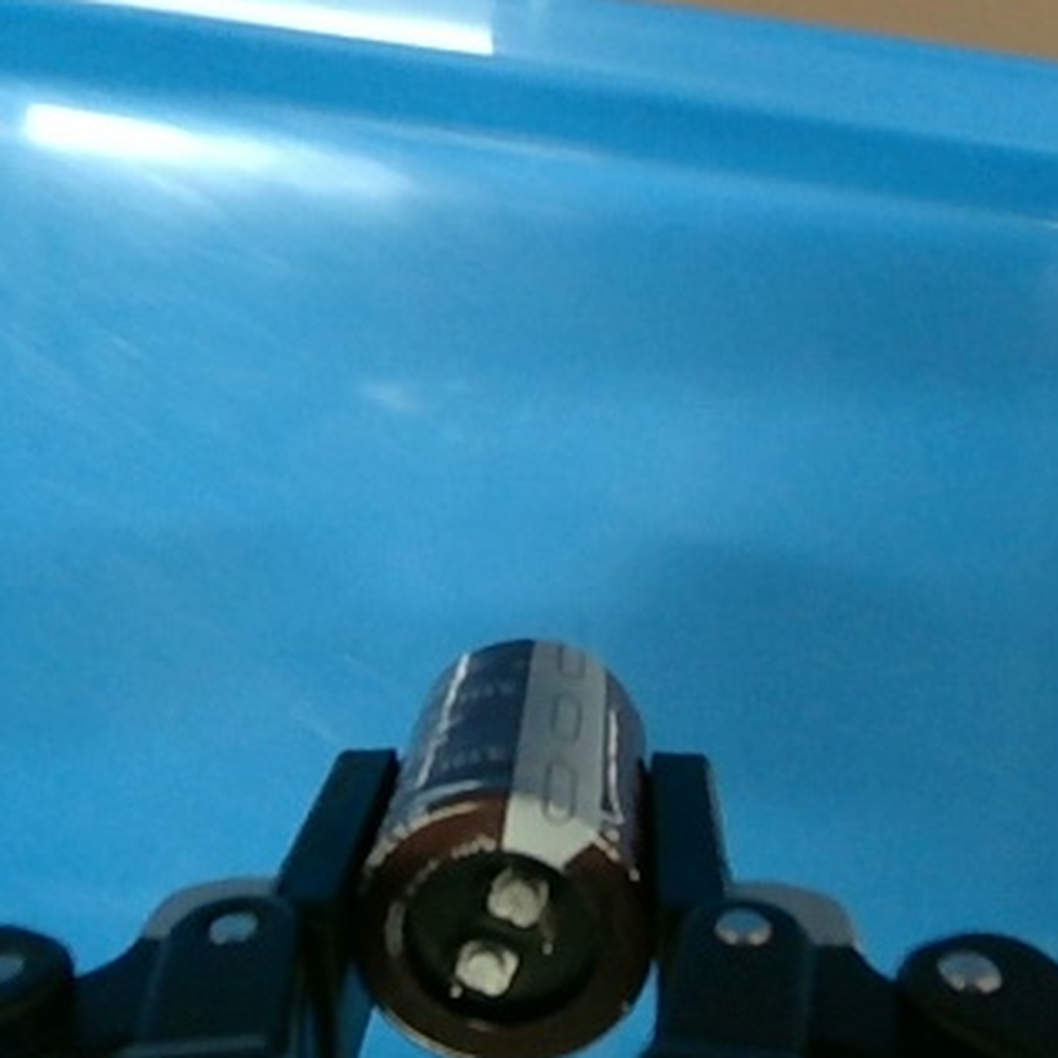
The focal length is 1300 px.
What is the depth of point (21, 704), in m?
0.248
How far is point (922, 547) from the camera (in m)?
0.245
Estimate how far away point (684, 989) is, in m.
0.108
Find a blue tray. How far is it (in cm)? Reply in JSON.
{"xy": [95, 346], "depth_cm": 23.7}
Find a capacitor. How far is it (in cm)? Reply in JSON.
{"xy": [503, 905], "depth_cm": 12.9}
